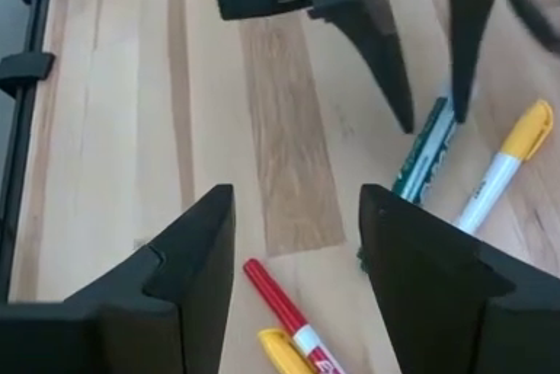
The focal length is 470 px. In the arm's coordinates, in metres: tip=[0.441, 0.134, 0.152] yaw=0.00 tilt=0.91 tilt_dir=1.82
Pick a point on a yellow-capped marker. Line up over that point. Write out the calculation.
Yellow-capped marker: pixel (274, 347)
Spot straight below the gripper: (368, 302)
Offset right in the image ≈ -0.049 m
Offset up in the image ≈ -0.020 m
Image right, in the arm's axes = (cos(yaw), sin(yaw)) = (cos(0.00), sin(0.00)) = (1.000, 0.000)
Image up, in the arm's axes = (-sin(yaw), cos(yaw)) = (0.000, 1.000)
Move = offset right * image right + offset up * image up = -0.049 * (1.000, 0.000) + (-0.020) * (0.000, 1.000) = (-0.049, -0.020) m
Goal = tip + move = (0.441, 0.134) + (-0.049, -0.020) = (0.392, 0.114) m
Length of the move = sqrt((-0.049)^2 + (-0.020)^2) = 0.053 m
Lined up before moving (within 0.02 m)? 0.053 >= 0.02, so no
